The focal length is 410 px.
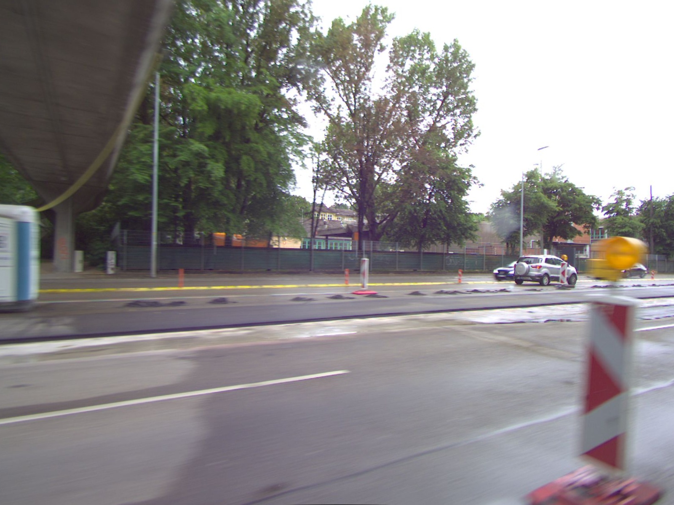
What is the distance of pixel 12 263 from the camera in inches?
359

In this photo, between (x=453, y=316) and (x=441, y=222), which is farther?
(x=441, y=222)

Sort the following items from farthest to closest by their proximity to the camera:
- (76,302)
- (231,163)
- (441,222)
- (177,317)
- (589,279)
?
1. (441,222)
2. (231,163)
3. (589,279)
4. (76,302)
5. (177,317)

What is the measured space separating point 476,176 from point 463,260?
723 cm

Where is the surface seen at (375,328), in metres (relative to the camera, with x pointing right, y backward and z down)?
(0.74, -7.96, 1.41)

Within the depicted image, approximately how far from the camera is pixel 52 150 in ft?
50.9

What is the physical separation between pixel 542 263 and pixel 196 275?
1813cm

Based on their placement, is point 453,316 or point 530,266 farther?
point 530,266

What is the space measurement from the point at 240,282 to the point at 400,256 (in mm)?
17783

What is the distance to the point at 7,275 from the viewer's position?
357 inches

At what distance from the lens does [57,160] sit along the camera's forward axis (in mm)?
17181

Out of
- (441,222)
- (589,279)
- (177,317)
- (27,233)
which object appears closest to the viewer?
(177,317)

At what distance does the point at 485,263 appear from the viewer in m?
38.2

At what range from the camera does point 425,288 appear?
16.0m

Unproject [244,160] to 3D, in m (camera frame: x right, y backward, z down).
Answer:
(-5.06, -22.83, -4.84)

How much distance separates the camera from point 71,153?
51.4 feet

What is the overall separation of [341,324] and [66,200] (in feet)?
68.6

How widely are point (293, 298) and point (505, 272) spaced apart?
572 inches

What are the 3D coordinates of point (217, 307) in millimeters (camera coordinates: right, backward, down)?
(-2902, -10165, 1299)

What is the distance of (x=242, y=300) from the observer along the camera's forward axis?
38.8 feet

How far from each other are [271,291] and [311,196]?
15472mm

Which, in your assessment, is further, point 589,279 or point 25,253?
point 589,279

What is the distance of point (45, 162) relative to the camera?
1772cm
